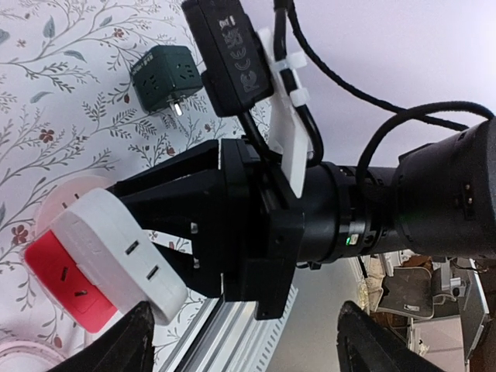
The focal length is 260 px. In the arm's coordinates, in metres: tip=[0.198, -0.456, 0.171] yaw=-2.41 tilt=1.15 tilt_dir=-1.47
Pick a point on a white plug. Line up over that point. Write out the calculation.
White plug: at (97, 230)
Spot straight below the gripper: (89, 289)
Offset right in the picture: about -0.048 m (measured in the arm's xy plane; from this camera angle, the point appears right of the landing spot)
Offset up in the picture: about 0.029 m
Picture right, in the arm's axes = (cos(yaw), sin(yaw)) = (cos(-2.41), sin(-2.41)) = (-0.744, -0.668)
Picture up, in the arm's axes = (-sin(yaw), cos(yaw)) = (0.668, -0.744)
Move = offset right * picture right + offset up * picture up = -0.048 * (-0.744, -0.668) + 0.029 * (0.668, -0.744) = (0.055, 0.010) m
New position = tip + move = (0.198, -0.456) + (0.055, 0.010) = (0.253, -0.446) m
Distance to move = sqrt(0.055^2 + 0.010^2) = 0.056 m
Lined up already (within 0.02 m)? 0.056 >= 0.02, so no
